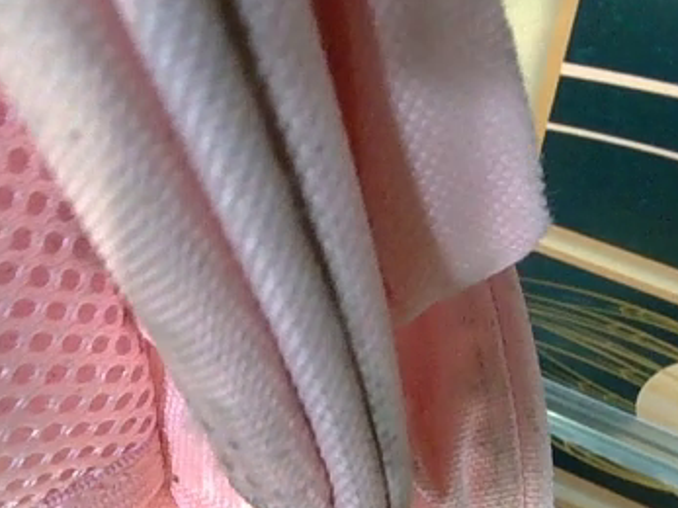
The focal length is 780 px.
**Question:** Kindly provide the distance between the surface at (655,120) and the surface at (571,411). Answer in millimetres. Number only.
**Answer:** 417

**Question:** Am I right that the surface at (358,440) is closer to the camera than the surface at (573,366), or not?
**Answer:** yes

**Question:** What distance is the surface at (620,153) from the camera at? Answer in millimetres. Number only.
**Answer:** 588

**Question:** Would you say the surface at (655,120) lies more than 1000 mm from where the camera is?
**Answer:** no

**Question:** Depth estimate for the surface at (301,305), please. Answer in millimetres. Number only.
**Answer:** 71

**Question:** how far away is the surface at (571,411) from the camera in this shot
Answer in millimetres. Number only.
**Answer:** 866

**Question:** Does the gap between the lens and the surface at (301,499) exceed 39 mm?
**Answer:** yes

